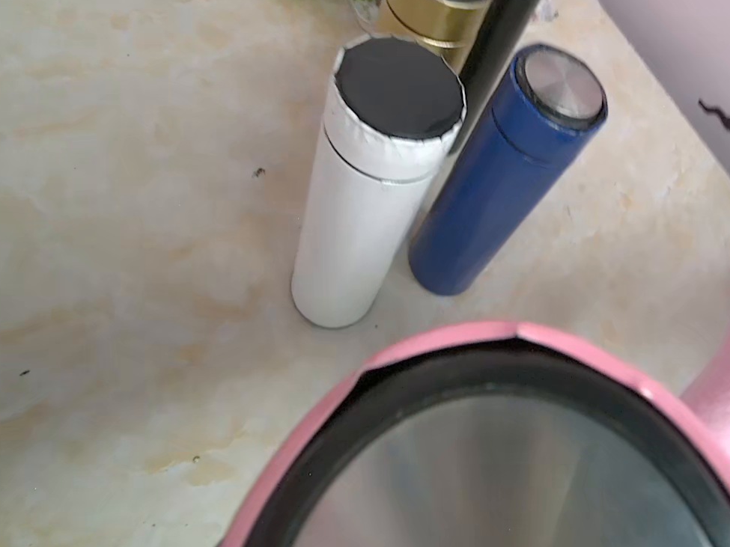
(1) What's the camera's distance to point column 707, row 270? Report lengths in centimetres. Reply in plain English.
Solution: Roughly 51.7 cm from the viewpoint.
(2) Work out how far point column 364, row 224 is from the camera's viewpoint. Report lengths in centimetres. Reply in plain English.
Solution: 27.6 cm, roughly.
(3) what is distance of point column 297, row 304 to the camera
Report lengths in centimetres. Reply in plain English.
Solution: About 40.7 cm from the camera.
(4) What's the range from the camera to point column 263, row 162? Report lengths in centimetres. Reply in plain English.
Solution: The camera is 45.9 cm from point column 263, row 162.
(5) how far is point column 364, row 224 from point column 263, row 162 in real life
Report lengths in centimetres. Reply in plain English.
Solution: They're about 21.2 cm apart.
